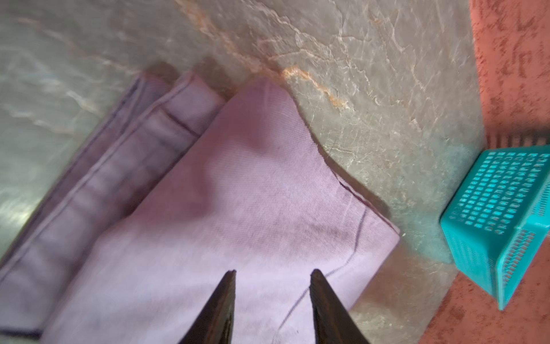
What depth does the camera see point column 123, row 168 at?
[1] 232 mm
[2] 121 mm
2
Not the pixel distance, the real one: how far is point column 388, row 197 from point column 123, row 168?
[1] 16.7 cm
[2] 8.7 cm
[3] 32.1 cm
3
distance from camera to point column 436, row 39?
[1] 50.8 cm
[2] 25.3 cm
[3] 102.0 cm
2
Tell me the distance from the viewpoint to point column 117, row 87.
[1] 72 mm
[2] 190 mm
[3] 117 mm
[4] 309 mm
3
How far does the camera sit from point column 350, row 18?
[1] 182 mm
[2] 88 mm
1
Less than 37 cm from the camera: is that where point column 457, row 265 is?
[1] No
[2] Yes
1
